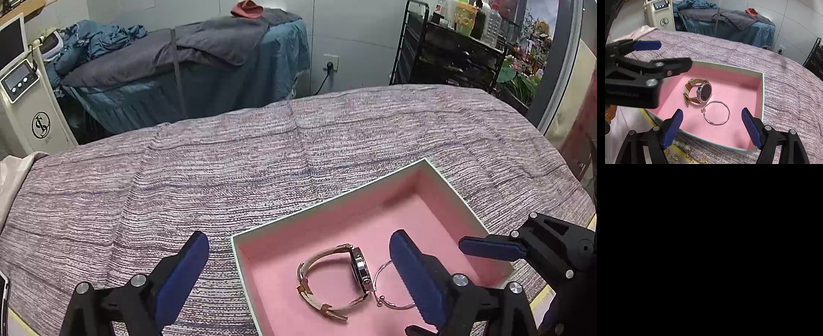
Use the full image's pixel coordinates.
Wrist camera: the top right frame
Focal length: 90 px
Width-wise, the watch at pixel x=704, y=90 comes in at 61 millimeters.
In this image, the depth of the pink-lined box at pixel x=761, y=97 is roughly 141 millimeters.
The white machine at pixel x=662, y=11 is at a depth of 884 millimeters.
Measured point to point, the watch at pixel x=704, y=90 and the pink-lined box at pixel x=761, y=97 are 106 millimeters apart.
